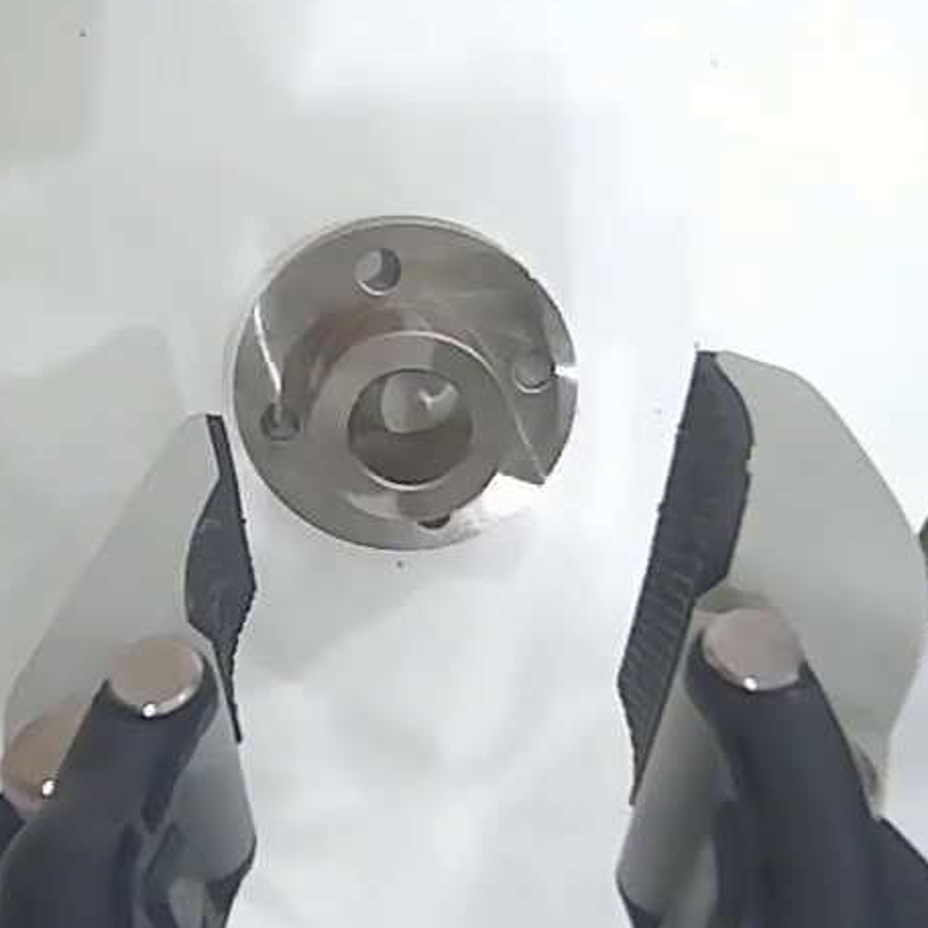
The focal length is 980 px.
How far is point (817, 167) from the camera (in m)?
0.16
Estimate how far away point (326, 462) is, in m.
0.16
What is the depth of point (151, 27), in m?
0.15
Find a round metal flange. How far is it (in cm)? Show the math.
Position in the image: (403, 367)
Opposite edges: (235, 384), (574, 384)
Apparent size = 574 - 235 = 339 px
Actual size ~ 5.5 cm
Depth = focal length * actual size / apparent size = 980 * 5.5 / 339 = 15.9 cm
